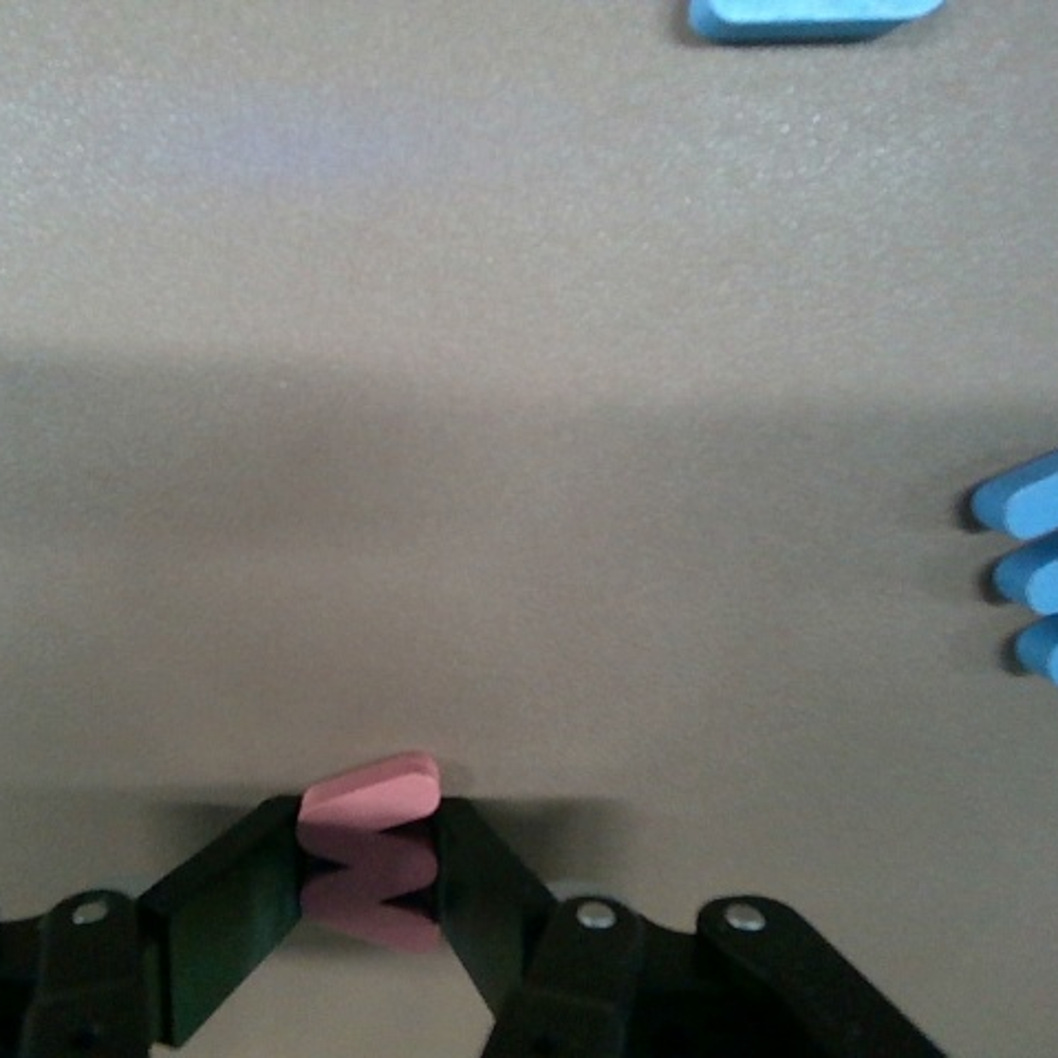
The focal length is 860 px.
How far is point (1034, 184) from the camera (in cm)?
12.2
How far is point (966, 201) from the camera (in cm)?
12.3
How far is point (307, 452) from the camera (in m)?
0.13
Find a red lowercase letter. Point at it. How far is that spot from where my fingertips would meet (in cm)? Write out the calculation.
Where the fingertips would meet: at (369, 861), depth ≈ 16.4 cm
Red lowercase letter: at (366, 849), depth ≈ 14.1 cm
Forward = object depth − fingertip depth = 14.1 − 16.4 = -2.3 cm
Right of the fingertips ≈ 0.1 cm
Down from the fingertips ≈ -1.1 cm
Straight-line distance = √(forward² + right² + down²) = √((-2.3)² + 0.1² + (-1.1)²) = 2.6 cm
